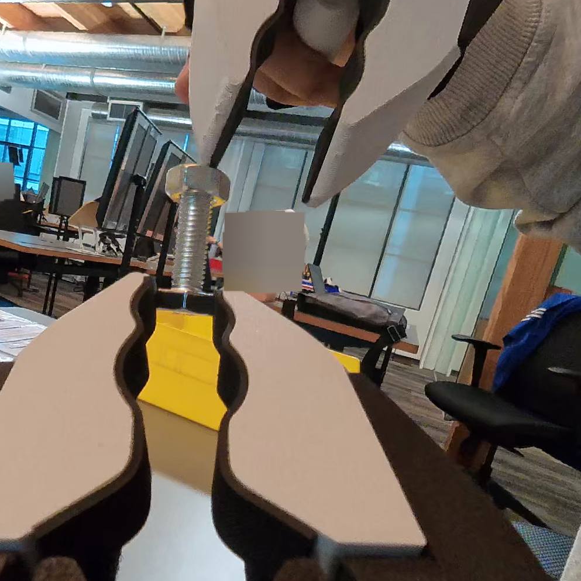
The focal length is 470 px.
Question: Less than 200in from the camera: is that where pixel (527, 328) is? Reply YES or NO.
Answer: YES

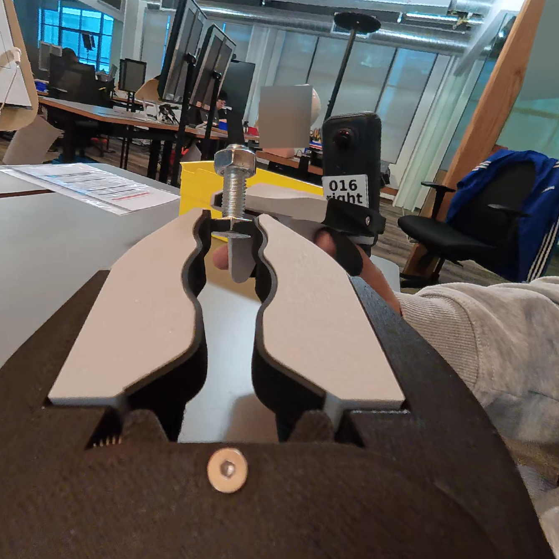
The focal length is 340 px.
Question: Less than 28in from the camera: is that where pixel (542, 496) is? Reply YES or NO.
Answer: YES

